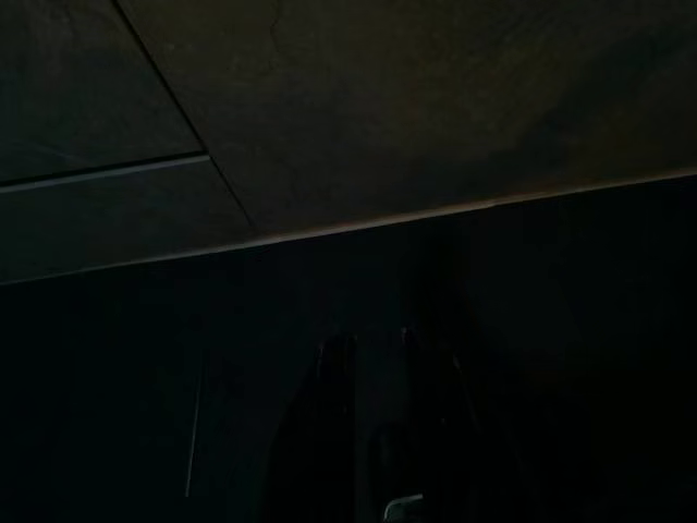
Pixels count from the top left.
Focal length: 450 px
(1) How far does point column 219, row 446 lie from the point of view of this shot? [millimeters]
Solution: 637 millimeters
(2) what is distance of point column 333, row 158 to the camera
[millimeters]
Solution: 474 millimeters
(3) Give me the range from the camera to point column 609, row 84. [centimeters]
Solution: 40.9 centimeters
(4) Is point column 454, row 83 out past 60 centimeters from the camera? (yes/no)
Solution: no
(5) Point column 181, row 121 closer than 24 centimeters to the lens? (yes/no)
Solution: no
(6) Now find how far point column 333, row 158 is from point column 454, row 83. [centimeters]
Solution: 15.1 centimeters
